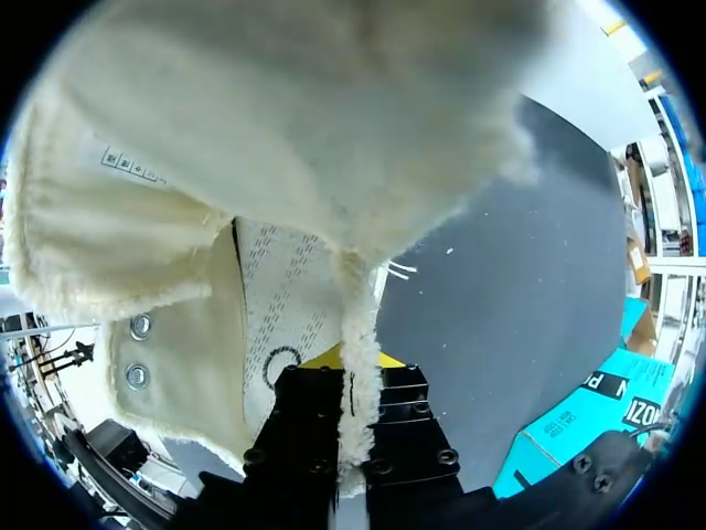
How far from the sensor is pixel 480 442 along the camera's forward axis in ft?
0.484

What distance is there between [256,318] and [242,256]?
3.6 cm

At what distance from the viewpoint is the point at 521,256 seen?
0.146 metres

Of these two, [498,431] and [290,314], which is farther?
[498,431]

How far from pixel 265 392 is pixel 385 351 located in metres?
0.082

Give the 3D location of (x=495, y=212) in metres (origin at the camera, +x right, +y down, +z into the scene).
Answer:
(0.103, -0.036, 0.144)

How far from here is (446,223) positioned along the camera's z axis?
140mm

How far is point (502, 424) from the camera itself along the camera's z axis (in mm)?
149

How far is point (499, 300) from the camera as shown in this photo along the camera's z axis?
0.145 metres

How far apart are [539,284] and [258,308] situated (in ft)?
0.693

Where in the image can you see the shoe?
[353,330]

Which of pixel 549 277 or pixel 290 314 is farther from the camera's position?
pixel 549 277

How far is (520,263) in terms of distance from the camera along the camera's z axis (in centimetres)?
14.6

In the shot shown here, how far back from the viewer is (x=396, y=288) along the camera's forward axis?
14.0cm

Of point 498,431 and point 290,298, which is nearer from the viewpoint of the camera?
point 290,298

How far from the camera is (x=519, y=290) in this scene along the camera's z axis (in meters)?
0.146

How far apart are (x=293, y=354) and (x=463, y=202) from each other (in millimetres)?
144

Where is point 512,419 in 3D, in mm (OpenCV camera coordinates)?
(156, 154, 150)
